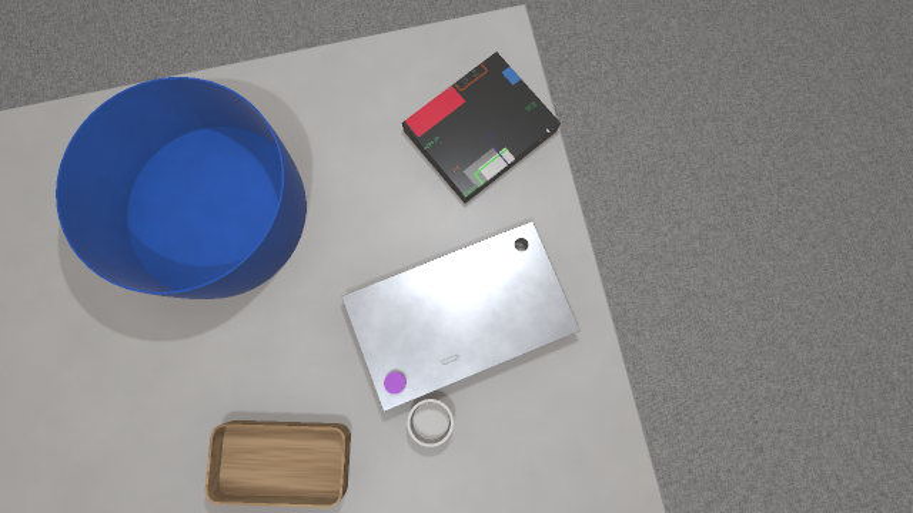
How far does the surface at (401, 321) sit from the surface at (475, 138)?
Approximately 20 centimeters.
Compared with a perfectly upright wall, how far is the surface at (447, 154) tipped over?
Approximately 90°.
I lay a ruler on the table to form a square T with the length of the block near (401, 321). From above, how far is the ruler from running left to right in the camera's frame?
Approximately 64°.
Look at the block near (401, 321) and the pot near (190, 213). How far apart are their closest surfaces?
Approximately 7 centimeters.
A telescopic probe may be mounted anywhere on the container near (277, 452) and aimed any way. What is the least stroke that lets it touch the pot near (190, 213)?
Approximately 12 centimeters.
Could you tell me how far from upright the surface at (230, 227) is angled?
Approximately 90°.
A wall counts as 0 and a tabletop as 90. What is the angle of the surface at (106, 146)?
Approximately 2°.
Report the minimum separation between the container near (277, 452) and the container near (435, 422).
Approximately 6 centimeters.
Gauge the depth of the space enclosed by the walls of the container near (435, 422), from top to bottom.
Approximately 2 centimeters.
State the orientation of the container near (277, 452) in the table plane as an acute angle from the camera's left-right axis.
Approximately 2°.
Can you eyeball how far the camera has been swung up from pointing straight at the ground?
Approximately 10°.
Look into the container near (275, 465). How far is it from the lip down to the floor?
Approximately 3 centimeters.
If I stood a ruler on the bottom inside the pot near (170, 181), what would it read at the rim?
Approximately 10 centimeters.
